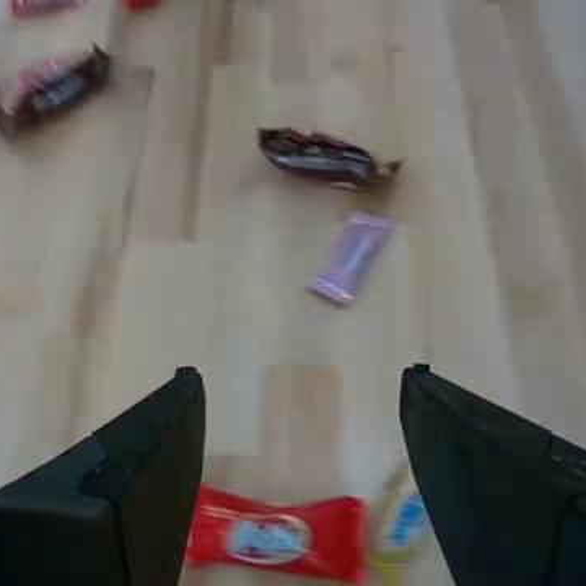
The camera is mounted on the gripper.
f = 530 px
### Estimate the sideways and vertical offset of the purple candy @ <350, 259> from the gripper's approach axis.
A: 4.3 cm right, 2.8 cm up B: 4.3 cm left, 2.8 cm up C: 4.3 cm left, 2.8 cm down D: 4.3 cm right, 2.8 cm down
D: 4.3 cm right, 2.8 cm down

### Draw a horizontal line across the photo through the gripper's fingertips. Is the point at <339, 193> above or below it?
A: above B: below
A: above

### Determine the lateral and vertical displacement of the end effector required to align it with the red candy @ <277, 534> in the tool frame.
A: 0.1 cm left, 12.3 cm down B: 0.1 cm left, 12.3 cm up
A: 0.1 cm left, 12.3 cm down

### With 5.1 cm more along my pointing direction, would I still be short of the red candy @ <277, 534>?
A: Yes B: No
A: Yes

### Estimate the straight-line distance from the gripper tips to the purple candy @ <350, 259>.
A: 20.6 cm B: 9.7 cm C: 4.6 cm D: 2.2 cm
A: 20.6 cm

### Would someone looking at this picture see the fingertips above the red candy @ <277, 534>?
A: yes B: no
A: yes

